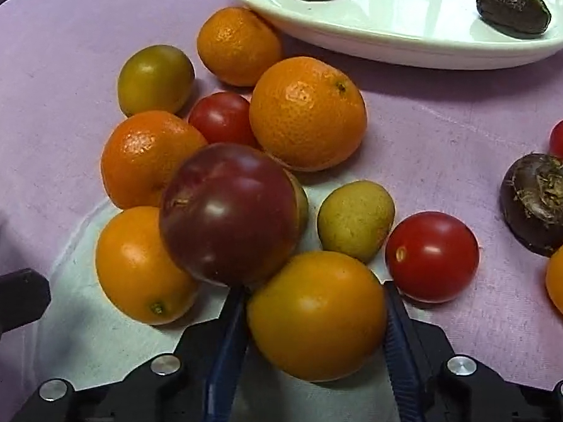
Question: To find the yellow-orange fruit @ (318, 315) in the image after spotting the dark brown fruit @ (548, 203), should I look left or right?
Answer: left

Question: Working up from the photo's lower edge, would the yellow-orange fruit @ (318, 315) be met sooner than the dark red plum?
Answer: yes

Question: If the robot kept only the right half of the image, would the dark brown fruit @ (548, 203) still be visible?
Answer: yes

Question: If a sheet slid horizontally across the camera's lens and covered the yellow-orange fruit @ (318, 315) before the dark red plum, which side did it come in from, right or left?
Answer: right

